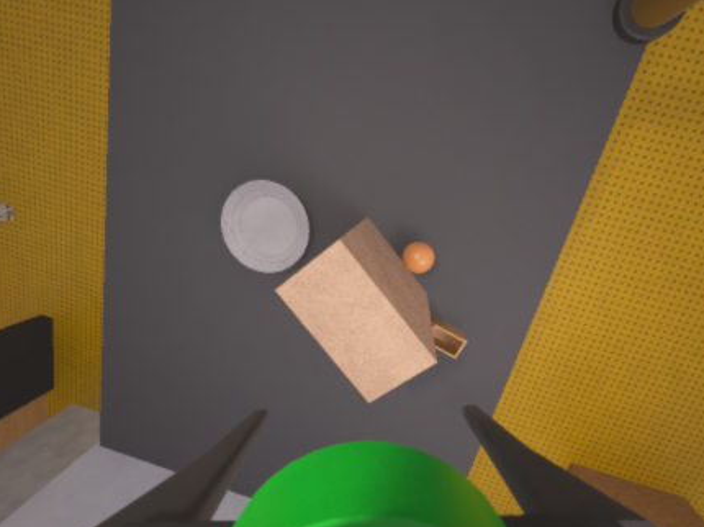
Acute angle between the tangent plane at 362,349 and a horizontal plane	0°
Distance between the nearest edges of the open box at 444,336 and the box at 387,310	0.05 m
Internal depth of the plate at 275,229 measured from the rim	0.02 m
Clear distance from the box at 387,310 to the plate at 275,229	0.03 m
